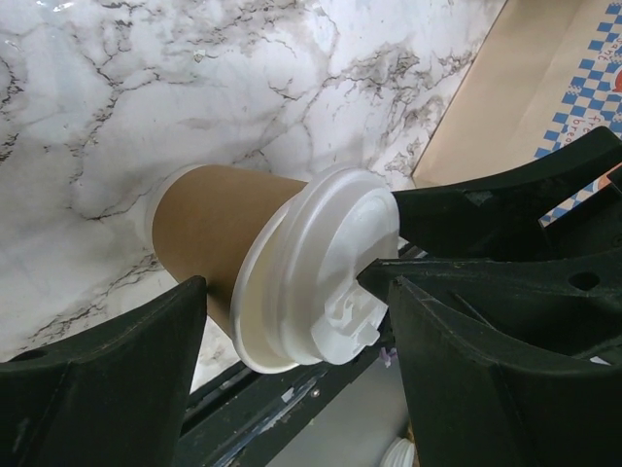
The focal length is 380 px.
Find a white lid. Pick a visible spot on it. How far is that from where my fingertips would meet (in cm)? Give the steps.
Where the fingertips would meet: at (297, 286), depth ≈ 14.9 cm
White lid: at (340, 226), depth ≈ 13.3 cm
Forward = object depth − fingertip depth = 13.3 − 14.9 = -1.6 cm
Right of the fingertips ≈ 1.6 cm
Down from the fingertips ≈ -2.3 cm
Distance = √(forward² + right² + down²) = √((-1.6)² + 1.6² + (-2.3)²) = 3.2 cm
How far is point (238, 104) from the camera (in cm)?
21.5
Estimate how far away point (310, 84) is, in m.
0.253
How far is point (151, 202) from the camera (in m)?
0.195
